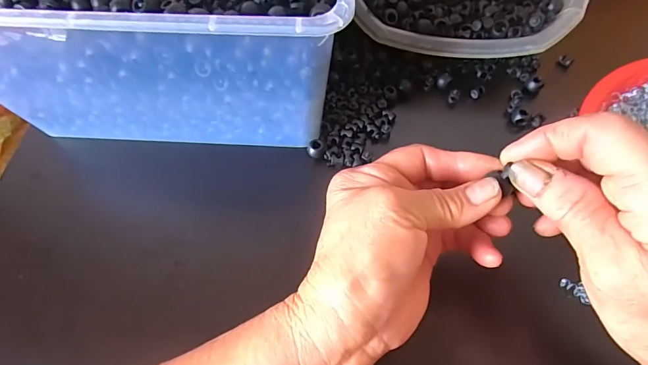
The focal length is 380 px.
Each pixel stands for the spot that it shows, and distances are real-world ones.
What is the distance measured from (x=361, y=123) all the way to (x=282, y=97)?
0.093 meters

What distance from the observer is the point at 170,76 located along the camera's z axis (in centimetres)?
24.8

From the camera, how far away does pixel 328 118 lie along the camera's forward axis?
33.3cm

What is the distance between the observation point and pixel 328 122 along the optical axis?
1.088 ft

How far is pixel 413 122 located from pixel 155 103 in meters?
0.218

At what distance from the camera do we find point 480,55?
0.323 metres

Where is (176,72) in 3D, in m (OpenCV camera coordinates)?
(-0.095, -0.071, 0.245)

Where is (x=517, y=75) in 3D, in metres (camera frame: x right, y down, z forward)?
(0.182, -0.100, 0.357)

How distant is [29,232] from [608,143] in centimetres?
38.7

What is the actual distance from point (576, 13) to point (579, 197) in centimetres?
22.7

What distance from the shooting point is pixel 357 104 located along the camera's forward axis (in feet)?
1.118

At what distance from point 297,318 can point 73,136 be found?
0.288 metres

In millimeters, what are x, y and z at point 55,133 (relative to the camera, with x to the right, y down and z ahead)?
(-240, -44, 340)

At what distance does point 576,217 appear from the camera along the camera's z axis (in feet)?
0.552

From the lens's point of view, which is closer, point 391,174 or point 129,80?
point 391,174

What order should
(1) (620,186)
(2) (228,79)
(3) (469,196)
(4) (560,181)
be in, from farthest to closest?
(2) (228,79) → (3) (469,196) → (4) (560,181) → (1) (620,186)

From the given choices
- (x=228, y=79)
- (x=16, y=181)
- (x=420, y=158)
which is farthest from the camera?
(x=16, y=181)

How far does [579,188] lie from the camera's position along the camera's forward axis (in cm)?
17.2

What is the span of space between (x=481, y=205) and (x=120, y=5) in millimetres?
262

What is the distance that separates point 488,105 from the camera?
353 mm

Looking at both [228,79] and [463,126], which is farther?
[463,126]

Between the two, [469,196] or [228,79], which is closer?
[469,196]

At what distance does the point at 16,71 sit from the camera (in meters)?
0.261
